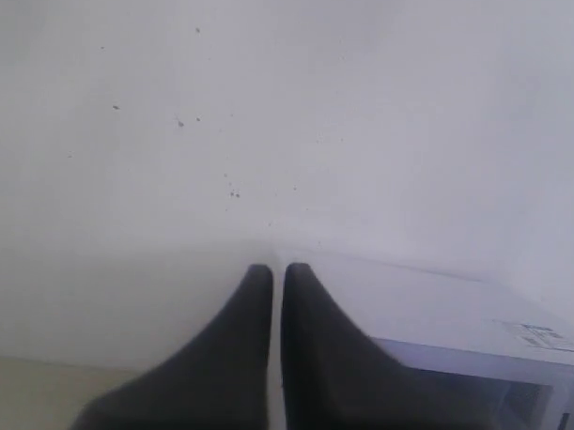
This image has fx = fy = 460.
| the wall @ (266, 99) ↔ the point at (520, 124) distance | 14 inches. |
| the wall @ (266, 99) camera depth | 24 inches. |
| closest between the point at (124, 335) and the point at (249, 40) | The point at (249, 40). |
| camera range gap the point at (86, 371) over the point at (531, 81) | 4 inches. |
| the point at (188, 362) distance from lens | 3 inches. |
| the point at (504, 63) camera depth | 25 inches. |
